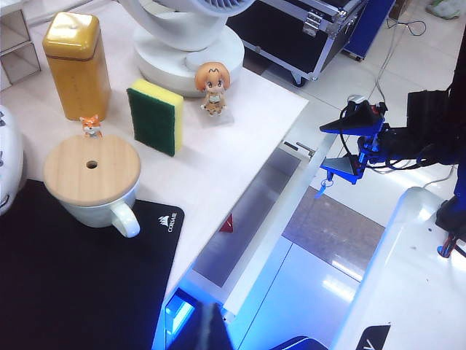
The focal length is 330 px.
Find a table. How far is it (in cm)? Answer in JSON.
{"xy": [240, 138], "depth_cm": 56.7}
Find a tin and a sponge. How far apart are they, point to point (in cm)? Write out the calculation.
Tin: pixel (76, 65), depth ≈ 45.4 cm
Sponge: pixel (155, 116), depth ≈ 46.8 cm
Gap across the image ≈ 12.3 cm
Depth gap = 46.8 - 45.4 = 1.4 cm
Total distance = sqrt(gap across the image^2 + depth gap^2) = sqrt(12.3^2 + 1.4^2) = 12.4 cm
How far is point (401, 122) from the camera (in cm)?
181.8
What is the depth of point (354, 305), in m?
0.434
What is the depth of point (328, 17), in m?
1.520
